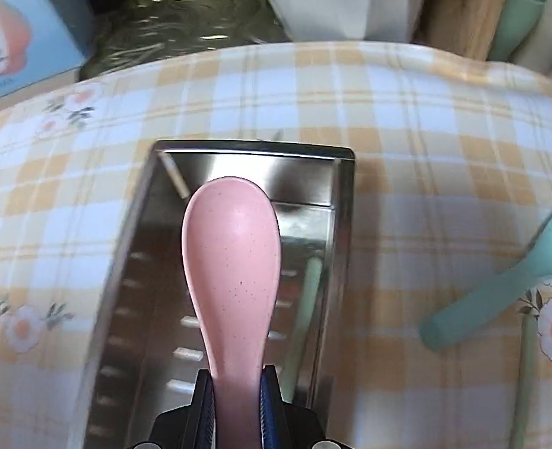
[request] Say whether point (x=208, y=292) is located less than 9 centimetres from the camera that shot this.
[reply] No.
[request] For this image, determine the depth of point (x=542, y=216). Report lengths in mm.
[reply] ~185 millimetres.
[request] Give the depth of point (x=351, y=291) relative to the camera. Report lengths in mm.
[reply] ~170 millimetres.
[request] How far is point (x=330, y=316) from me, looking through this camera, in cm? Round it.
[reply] ~13 centimetres.
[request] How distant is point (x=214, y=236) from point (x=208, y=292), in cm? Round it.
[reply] ~2 centimetres.
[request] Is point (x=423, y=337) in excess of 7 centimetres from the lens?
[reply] Yes.
